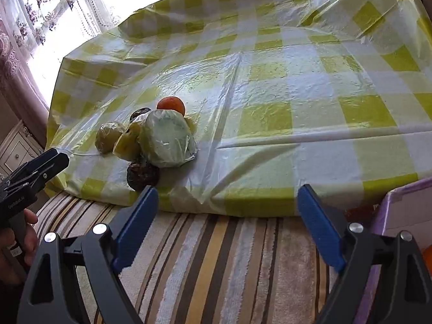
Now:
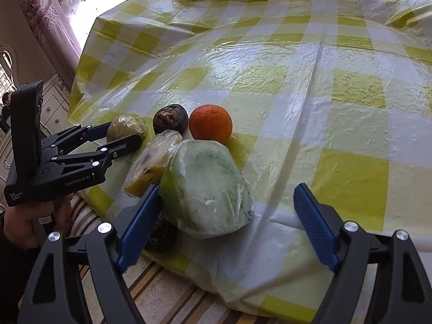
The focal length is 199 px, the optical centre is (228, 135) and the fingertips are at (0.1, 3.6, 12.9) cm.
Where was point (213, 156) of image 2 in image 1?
[170, 118]
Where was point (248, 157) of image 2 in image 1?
[197, 124]
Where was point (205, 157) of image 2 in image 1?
[165, 119]
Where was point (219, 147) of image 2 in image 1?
[175, 113]
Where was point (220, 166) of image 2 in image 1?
[175, 125]
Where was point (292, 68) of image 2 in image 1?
[221, 71]
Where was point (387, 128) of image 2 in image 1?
[287, 86]
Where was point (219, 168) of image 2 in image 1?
[174, 125]
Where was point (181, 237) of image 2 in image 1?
[162, 177]
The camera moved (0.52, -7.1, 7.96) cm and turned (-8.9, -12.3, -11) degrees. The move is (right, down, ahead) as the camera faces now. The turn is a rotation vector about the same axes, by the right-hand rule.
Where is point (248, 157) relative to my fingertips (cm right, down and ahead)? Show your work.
Match in image 1: (197, 124)
Lens distortion: small
Corrected for the turn = (197, 124) rotated by (8.9, 12.3, 11) degrees = (245, 91)
Disparity in y = 91 - 157 = -66 px
Pixels from centre = 91 - 135 = -44 px
Depth = (focal length * move down - pixels from centre * move ahead) / disparity = (199 * (-7.1) - (-44) * 7.96) / (-66) = (-1412.9 - (-350.24)) / (-66) = -1062.66 / (-66) = 16.1 cm
Right of the camera = (x - centre x) * depth / focal length = (248 - 228) * 16.1 / 199 = 1.6 cm
Down from the camera = (y - centre y) * depth / focal length = (157 - 135) * 16.1 / 199 = 1.8 cm
From the fingertips = (right, down, depth) - fingertips = (1.6, 1.8, 16.1) - (0.1, 3.6, 12.9) = (1.5, -1.8, 3.2) cm
Between the fingers? no
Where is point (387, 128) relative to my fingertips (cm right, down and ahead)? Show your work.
Match in image 1: (287, 86)
Lens distortion: significant, but it mostly cancels in the depth
Corrected for the turn = (287, 86) rotated by (8.9, 12.3, 11) degrees = (355, 64)
Disparity in y = 64 - 128 = -64 px
Pixels from centre = 64 - 135 = -71 px
Depth = (focal length * move down - pixels from centre * move ahead) / disparity = (199 * (-7.1) - (-71) * 7.96) / (-64) = (-1412.9 - (-565.16)) / (-64) = -847.74 / (-64) = 13.2 cm
Right of the camera ~ 13.8 cm
Down from the camera ~ -0.7 cm
From the fingertips = (right, down, depth) - fingertips = (13.8, -0.7, 13.2) - (0.1, 3.6, 12.9) = (13.7, -4.3, 0.3) cm
Between the fingers? no
